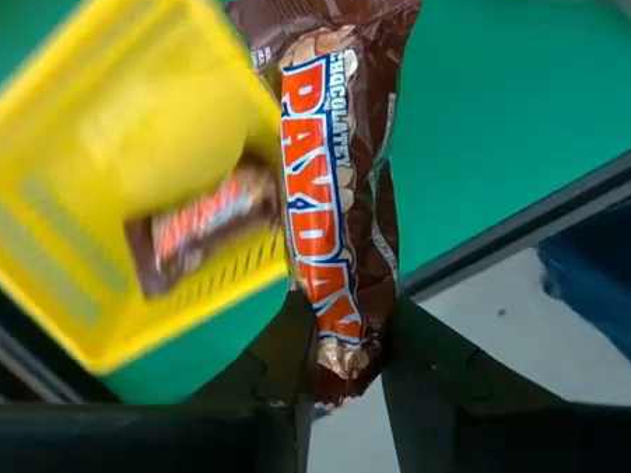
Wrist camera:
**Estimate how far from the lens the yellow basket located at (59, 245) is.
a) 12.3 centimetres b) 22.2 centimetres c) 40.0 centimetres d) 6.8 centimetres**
b

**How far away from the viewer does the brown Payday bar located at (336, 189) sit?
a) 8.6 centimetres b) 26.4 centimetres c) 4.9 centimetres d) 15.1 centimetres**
a

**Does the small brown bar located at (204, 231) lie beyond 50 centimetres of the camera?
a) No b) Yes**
a

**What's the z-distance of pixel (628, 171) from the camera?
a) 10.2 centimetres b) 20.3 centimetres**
b

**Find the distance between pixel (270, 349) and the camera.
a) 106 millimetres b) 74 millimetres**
b

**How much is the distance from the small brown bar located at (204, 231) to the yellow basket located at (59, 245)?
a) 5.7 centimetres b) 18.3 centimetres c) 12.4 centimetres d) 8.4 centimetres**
d

